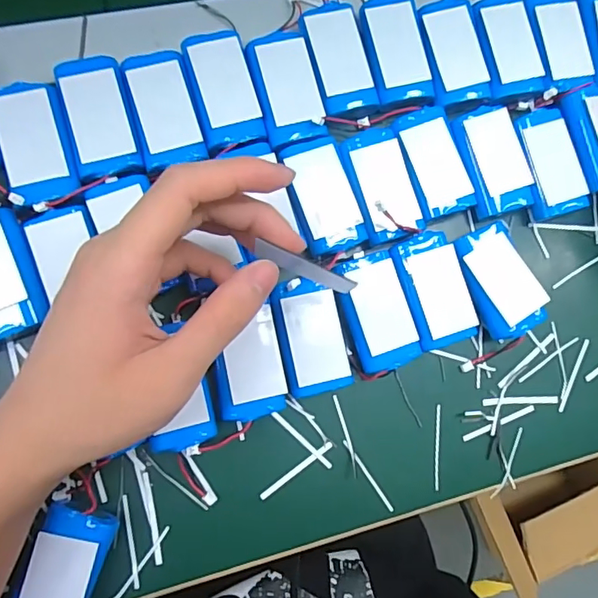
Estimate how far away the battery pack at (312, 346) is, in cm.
29.6
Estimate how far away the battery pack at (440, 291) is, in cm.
31.0
